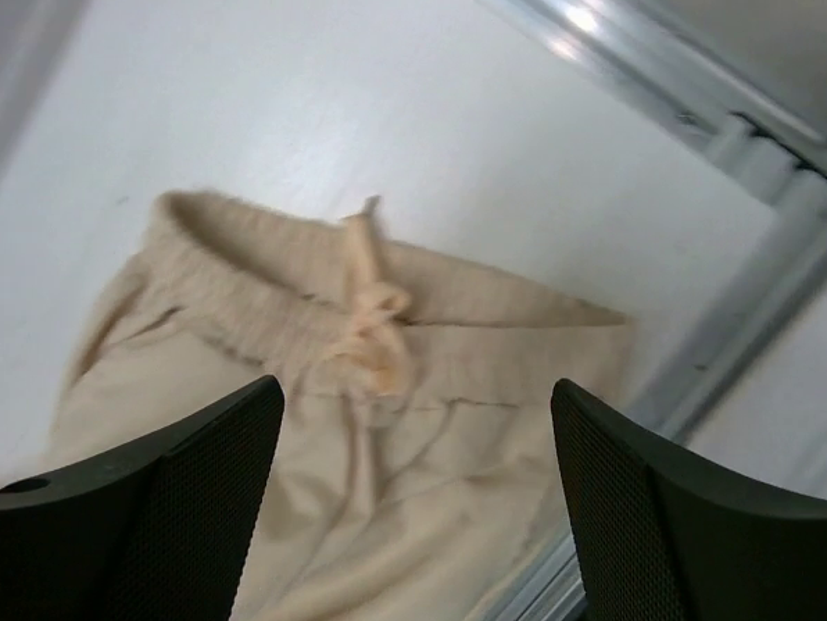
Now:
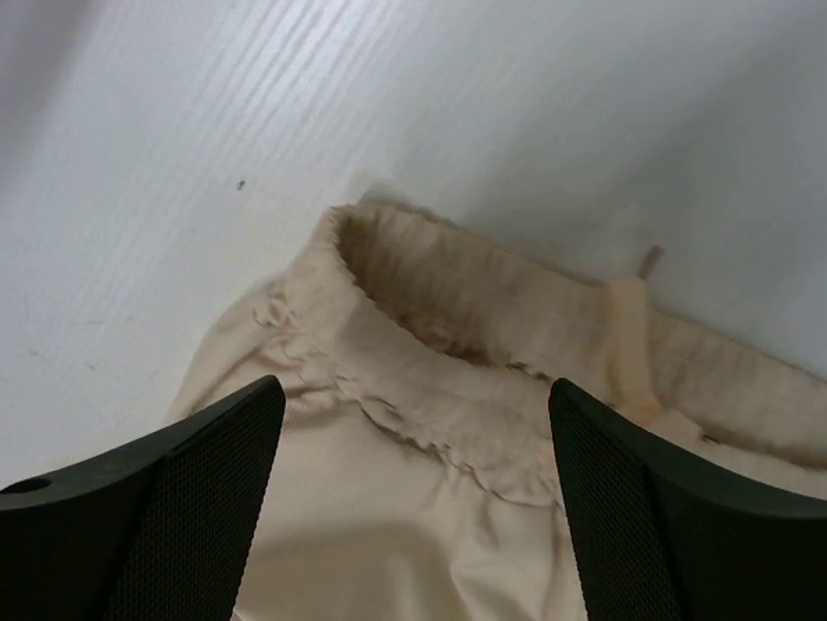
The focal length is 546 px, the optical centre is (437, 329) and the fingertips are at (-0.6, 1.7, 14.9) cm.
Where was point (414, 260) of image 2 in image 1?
[228, 229]
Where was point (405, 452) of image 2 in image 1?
[226, 359]
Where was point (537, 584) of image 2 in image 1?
[338, 462]
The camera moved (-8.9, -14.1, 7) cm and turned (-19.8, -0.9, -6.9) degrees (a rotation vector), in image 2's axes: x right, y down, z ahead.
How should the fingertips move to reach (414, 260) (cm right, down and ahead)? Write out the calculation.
In image 1: (228, 229)
Lens distortion: small
With the camera's turn undone = (228, 229) rotated by (19.8, 0.9, 6.9) degrees = (236, -16)
Disparity in y = -16 - 260 = -276 px
Pixels from centre = -16 - 329 = -345 px
Depth = (focal length × move down - pixels from centre × move ahead) / disparity = (546 × (-14.1) - (-345) × 7) / (-276) = (-7698.6 - (-2415)) / (-276) = -5283.6 / (-276) = 19.1 cm
Right of the camera = (x - centre x) × depth / focal length = (414 - 437) × 19.1 / 546 = -0.8 cm
Down from the camera = (y - centre y) × depth / focal length = (260 - 329) × 19.1 / 546 = -2.4 cm
From the fingertips = (right, down, depth) - fingertips = (-0.8, -2.4, 19.1) - (-0.6, 1.7, 14.9) = (-0.2, -4.1, 4.2) cm
If I closed now, would that point be between the fingertips? no
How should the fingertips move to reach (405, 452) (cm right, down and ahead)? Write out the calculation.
In image 1: (226, 359)
Lens distortion: small
With the camera's turn undone = (226, 359) rotated by (19.8, 0.9, 6.9) degrees = (235, 140)
Disparity in y = 140 - 452 = -312 px
Pixels from centre = 140 - 329 = -189 px
Depth = (focal length × move down - pixels from centre × move ahead) / disparity = (546 × (-14.1) - (-189) × 7) / (-312) = (-7698.6 - (-1323)) / (-312) = -6375.6 / (-312) = 20.4 cm
Right of the camera = (x - centre x) × depth / focal length = (405 - 437) × 20.4 / 546 = -1.2 cm
Down from the camera = (y - centre y) × depth / focal length = (452 - 329) × 20.4 / 546 = 4.6 cm
From the fingertips = (right, down, depth) - fingertips = (-1.2, 4.6, 20.4) - (-0.6, 1.7, 14.9) = (-0.6, 2.9, 5.5) cm
If I closed now, would that point be between the fingertips? no
